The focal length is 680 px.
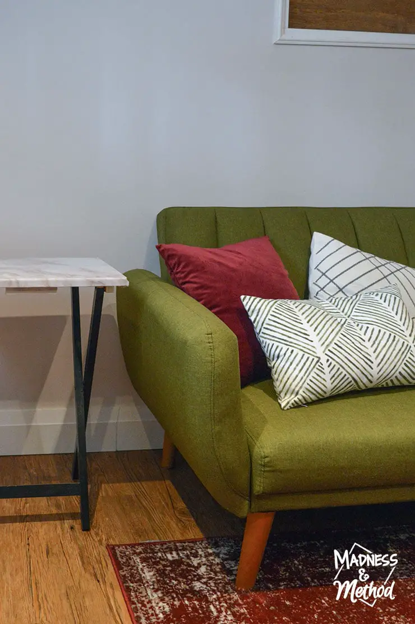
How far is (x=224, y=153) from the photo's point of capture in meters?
2.30

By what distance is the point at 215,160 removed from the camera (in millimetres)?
2301

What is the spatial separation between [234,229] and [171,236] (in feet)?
0.64

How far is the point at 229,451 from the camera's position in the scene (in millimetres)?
1429

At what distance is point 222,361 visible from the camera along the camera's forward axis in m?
1.40

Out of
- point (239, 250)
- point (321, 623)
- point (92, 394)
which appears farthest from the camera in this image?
point (92, 394)

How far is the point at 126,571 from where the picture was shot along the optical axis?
5.26 feet

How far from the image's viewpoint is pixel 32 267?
178cm

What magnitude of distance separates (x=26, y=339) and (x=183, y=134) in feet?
2.81

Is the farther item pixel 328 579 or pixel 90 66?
pixel 90 66

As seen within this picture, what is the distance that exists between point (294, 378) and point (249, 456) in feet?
0.76

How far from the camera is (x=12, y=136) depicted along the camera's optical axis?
2146mm

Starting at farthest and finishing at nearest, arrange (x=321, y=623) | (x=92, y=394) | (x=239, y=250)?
(x=92, y=394) → (x=239, y=250) → (x=321, y=623)

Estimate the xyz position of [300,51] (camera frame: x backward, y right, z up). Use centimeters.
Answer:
(-229, 31, 88)

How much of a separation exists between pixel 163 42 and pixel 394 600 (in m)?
1.75

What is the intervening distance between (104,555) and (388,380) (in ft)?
2.72

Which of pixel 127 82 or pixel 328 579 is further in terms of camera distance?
pixel 127 82

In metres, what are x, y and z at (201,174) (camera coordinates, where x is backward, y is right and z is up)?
(-2.30, -0.02, 0.47)

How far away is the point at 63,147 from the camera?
7.18 feet

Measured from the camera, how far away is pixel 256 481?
1448mm

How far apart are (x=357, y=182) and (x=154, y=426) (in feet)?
3.68

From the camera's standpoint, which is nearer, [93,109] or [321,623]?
[321,623]

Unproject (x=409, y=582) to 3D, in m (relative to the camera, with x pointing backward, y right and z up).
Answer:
(-1.60, 0.47, -0.63)
